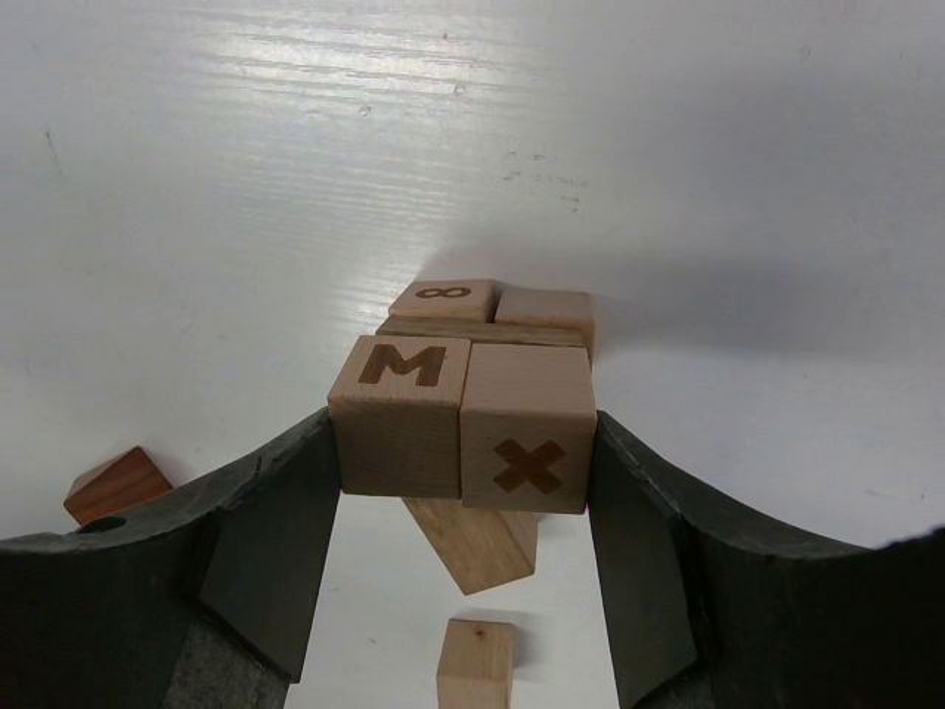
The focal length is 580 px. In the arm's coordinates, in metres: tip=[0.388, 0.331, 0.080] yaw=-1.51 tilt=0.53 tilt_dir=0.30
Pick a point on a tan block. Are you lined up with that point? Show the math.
Tan block: at (394, 398)
Spot straight below the gripper: (463, 423)
Offset right in the picture: about -0.012 m
Offset up in the picture: about 0.015 m
Picture right, in the arm's axes = (cos(yaw), sin(yaw)) = (cos(-1.51), sin(-1.51)) = (0.061, -0.998)
Picture up, in the arm's axes = (-sin(yaw), cos(yaw)) = (0.998, 0.061)
Move = offset right * picture right + offset up * picture up = -0.012 * (0.061, -0.998) + 0.015 * (0.998, 0.061) = (0.014, 0.013) m
New position = tip + move = (0.388, 0.331) + (0.014, 0.013) = (0.402, 0.344) m
Length of the move = sqrt(0.014^2 + 0.013^2) = 0.019 m
Lined up (within 0.02 m)? 0.019 < 0.02, so yes
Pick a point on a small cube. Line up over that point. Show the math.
Small cube: at (477, 658)
Spot straight below the gripper: (463, 423)
Offset right in the picture: about -0.005 m, ignoring height (the point only appears right of the landing spot because of the viewpoint)
Offset up in the picture: about -0.135 m
Picture right, in the arm's axes = (cos(yaw), sin(yaw)) = (cos(-1.51), sin(-1.51)) = (0.061, -0.998)
Picture up, in the arm's axes = (-sin(yaw), cos(yaw)) = (0.998, 0.061)
Move = offset right * picture right + offset up * picture up = -0.005 * (0.061, -0.998) + (-0.135) * (0.998, 0.061) = (-0.135, -0.003) m
New position = tip + move = (0.388, 0.331) + (-0.135, -0.003) = (0.253, 0.328) m
Length of the move = sqrt((-0.135)^2 + (-0.003)^2) = 0.135 m
Lined up before moving (within 0.02 m)? 0.135 >= 0.02, so no
